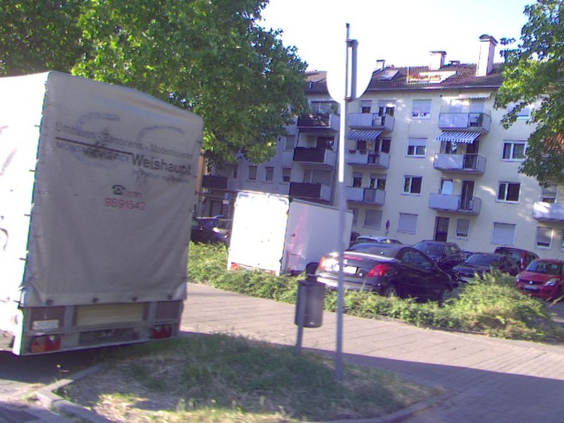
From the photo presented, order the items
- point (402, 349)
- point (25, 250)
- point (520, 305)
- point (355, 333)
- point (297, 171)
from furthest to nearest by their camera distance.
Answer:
point (297, 171)
point (520, 305)
point (355, 333)
point (402, 349)
point (25, 250)

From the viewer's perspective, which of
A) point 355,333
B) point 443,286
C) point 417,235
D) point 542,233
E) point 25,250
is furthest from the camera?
point 417,235

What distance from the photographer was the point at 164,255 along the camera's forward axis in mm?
5753

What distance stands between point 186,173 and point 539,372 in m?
4.92

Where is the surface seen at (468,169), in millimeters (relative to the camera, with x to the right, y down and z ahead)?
(12780, -2832, 38102)

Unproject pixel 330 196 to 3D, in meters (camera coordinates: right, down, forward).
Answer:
(3.98, -1.19, 46.70)

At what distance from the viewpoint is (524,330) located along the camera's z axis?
9.45 metres

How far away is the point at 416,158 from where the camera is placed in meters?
42.2

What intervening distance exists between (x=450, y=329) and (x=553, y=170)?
60.3ft

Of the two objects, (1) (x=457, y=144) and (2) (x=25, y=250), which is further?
(1) (x=457, y=144)

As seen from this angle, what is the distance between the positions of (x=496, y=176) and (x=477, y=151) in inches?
87.9

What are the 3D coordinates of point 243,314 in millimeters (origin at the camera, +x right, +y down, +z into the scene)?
(-594, 1584, 9321)

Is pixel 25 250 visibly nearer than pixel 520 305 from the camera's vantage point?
Yes

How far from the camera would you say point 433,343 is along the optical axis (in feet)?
27.0

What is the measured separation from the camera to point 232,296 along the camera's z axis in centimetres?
1121

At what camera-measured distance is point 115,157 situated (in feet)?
17.3

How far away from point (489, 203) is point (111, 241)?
120 feet

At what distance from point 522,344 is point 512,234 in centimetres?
3048

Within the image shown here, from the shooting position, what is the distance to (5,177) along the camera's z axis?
197 inches

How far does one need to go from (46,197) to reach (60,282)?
2.24ft

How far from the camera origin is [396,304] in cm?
1005

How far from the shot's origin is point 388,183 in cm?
4358
